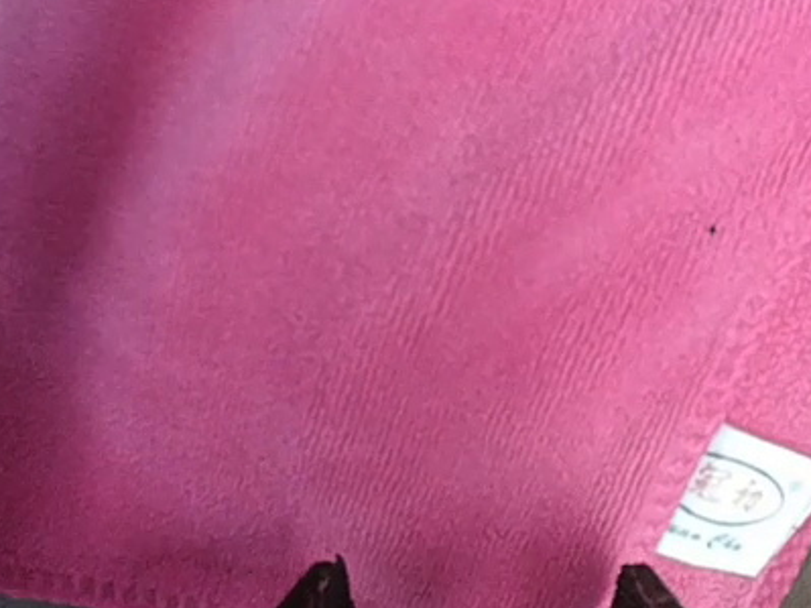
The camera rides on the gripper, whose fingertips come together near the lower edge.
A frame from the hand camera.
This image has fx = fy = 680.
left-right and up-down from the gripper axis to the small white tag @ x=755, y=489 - right by 1.8 inches, then up by 0.3 inches
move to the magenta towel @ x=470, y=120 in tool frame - left by 0.1 inches, then up by 2.5 inches, then forward by 1.1 inches
